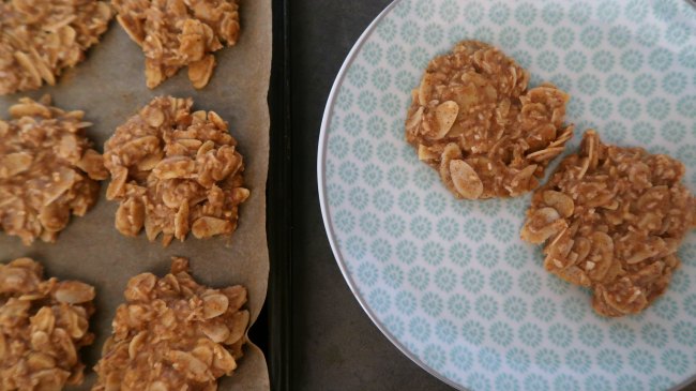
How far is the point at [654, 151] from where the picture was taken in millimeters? 324 mm
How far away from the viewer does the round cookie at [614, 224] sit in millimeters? 312 mm
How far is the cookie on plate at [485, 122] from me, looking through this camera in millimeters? 317 mm
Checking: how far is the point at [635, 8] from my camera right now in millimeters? 321 mm
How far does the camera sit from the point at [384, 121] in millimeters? 322 mm
